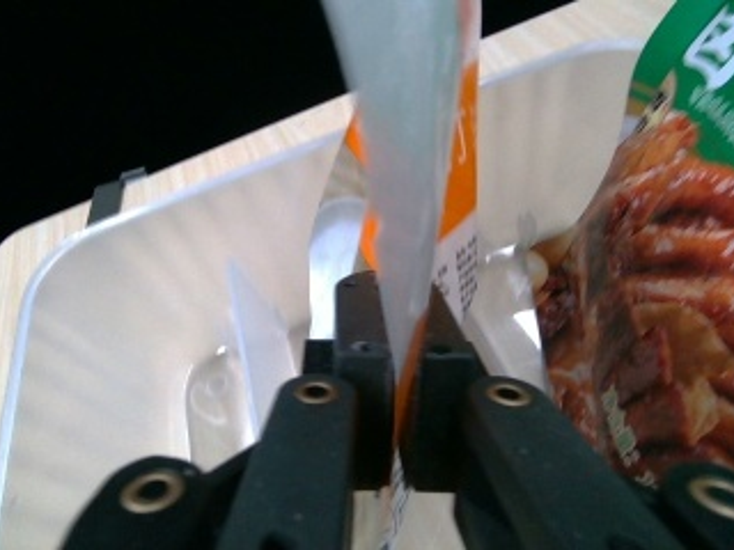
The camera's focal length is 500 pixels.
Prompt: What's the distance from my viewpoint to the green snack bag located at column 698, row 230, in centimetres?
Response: Estimated at 13.7cm.

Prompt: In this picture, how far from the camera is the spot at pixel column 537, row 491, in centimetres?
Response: Estimated at 5.2cm.

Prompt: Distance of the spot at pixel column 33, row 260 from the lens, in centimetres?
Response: Around 30.5cm.

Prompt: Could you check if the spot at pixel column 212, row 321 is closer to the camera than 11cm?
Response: no

